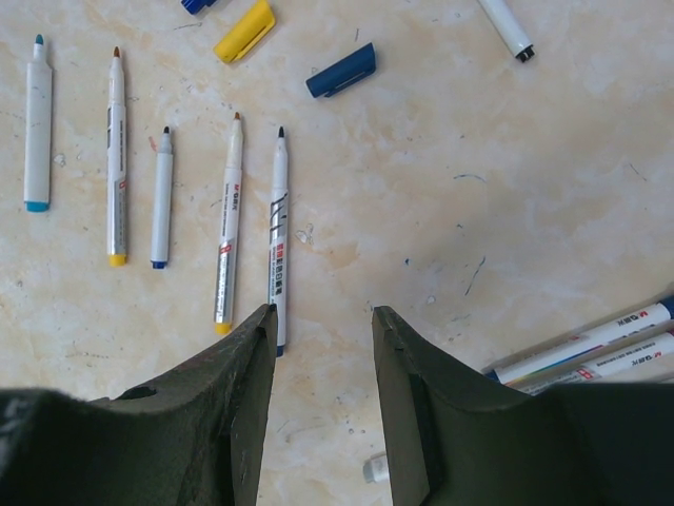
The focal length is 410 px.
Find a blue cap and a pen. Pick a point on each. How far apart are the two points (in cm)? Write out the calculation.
Blue cap: pixel (359, 65), depth ~ 22.6 cm
Pen: pixel (233, 169), depth ~ 24.2 cm
Offset in the image plane ~ 9.1 cm
Depth offset = 24.2 - 22.6 = 1.6 cm
Straight-line distance = sqrt(offset in the image plane**2 + depth offset**2) = sqrt(9.1**2 + 1.6**2) = 9.2 cm
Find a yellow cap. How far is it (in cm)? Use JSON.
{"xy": [258, 20], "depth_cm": 23.3}
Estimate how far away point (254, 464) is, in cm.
10.5
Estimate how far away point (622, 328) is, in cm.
21.5
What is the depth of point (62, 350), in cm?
27.9
